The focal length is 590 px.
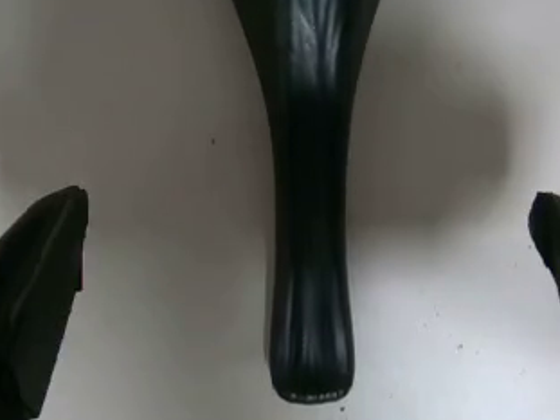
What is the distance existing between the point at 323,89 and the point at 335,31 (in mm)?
12

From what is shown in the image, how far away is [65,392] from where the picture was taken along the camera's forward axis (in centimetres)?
15.5

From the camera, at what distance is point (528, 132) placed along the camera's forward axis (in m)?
0.15

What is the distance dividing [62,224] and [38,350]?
2.4 cm

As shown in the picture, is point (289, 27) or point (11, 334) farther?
point (289, 27)

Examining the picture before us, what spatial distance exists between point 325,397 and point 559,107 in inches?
3.78

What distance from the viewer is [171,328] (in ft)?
0.51

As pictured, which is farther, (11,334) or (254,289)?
(254,289)

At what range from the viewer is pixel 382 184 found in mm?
152

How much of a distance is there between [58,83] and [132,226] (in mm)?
40

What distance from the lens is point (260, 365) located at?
0.16 meters

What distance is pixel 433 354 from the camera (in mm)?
161

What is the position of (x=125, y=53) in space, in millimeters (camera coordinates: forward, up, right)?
(147, 39, -39)

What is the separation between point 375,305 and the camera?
0.16m

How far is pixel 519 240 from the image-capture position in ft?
0.52

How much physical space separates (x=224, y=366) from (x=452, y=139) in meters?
0.09

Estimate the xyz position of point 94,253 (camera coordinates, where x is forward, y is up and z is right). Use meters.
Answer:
(0.152, -0.011, -0.048)

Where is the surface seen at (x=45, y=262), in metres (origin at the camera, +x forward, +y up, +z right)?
(0.099, -0.009, -0.040)

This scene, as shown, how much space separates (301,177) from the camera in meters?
0.13

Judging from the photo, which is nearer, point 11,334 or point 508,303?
point 11,334

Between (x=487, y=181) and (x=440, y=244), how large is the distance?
20 mm
